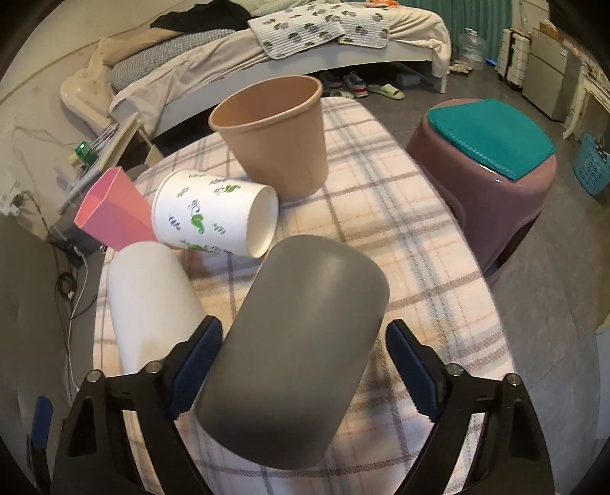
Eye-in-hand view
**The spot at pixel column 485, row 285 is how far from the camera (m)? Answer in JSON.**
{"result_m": 0.131}

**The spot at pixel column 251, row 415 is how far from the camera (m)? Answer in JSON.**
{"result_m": 0.074}

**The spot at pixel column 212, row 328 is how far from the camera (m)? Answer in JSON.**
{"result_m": 0.094}

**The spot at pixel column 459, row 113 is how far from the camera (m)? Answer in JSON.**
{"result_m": 0.282}

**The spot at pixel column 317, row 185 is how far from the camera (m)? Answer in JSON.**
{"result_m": 0.197}

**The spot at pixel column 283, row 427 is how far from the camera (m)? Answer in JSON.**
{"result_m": 0.073}

